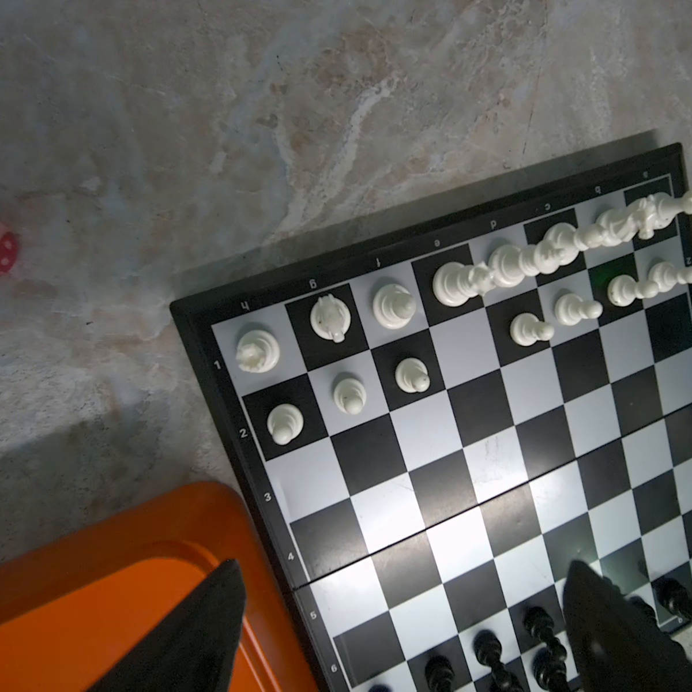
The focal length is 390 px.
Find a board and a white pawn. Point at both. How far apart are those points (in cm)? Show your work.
Board: at (428, 508), depth ~ 20.8 cm
White pawn: at (574, 308), depth ~ 20.1 cm
Gap in the image plane ~ 12.4 cm
Depth gap = 20.8 - 20.1 = 0.7 cm
Distance = sqrt(gap in the image plane**2 + depth gap**2) = sqrt(12.4**2 + 0.7**2) = 12.4 cm
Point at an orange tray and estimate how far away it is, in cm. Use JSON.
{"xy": [43, 621], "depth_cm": 13.4}
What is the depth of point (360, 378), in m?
0.192
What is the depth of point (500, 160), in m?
0.214
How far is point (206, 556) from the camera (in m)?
0.150
